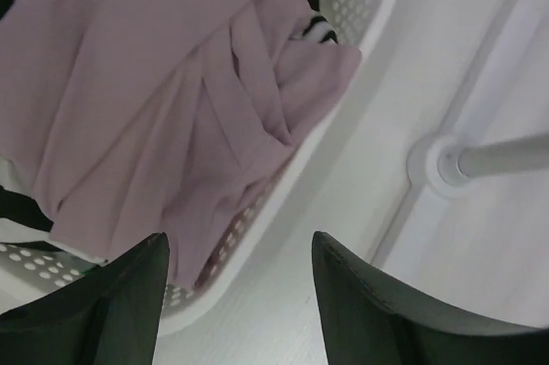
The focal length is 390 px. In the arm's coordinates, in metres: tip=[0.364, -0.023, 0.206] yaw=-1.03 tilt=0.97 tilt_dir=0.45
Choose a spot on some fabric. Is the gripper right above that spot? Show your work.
Fabric: at (137, 130)
Spot straight below the gripper: (222, 237)
Error right in the picture ≈ -0.054 m
Error up in the picture ≈ 0.069 m
Picture right, in the arm's axes = (cos(yaw), sin(yaw)) = (cos(-1.03), sin(-1.03)) = (0.515, -0.857)
Picture up, in the arm's axes = (-sin(yaw), cos(yaw)) = (0.857, 0.515)
Move = error right × picture right + error up × picture up = -0.054 × (0.515, -0.857) + 0.069 × (0.857, 0.515) = (0.031, 0.082) m
New position = tip + move = (0.364, -0.023) + (0.031, 0.082) = (0.395, 0.059) m
Distance to move = √(0.031² + 0.082²) = 0.088 m
Lined up (within 0.02 m)? 0.088 ≥ 0.02, so no
